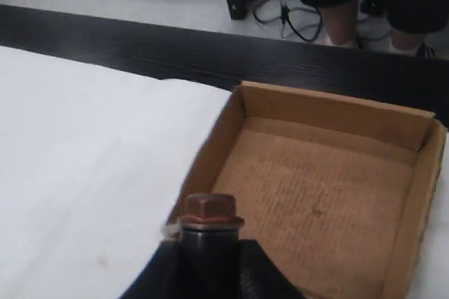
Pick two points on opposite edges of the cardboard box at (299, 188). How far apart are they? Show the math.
Actual span ≈ 16.3 cm
Opposite edges: (197, 156), (423, 228)
Span in pixels = √((423 − 197)² + (228 − 156)²) = 237 px
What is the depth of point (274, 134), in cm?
32.0
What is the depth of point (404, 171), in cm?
27.7
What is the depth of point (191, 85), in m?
0.37
